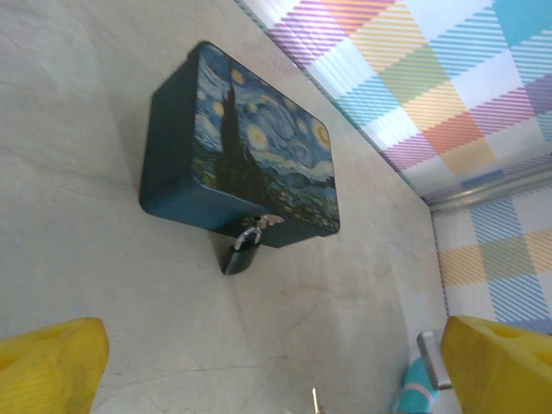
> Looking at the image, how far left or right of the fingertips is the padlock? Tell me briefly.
Approximately 2.7 cm left.
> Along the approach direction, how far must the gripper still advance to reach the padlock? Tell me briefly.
17.4 cm along the approach axis.
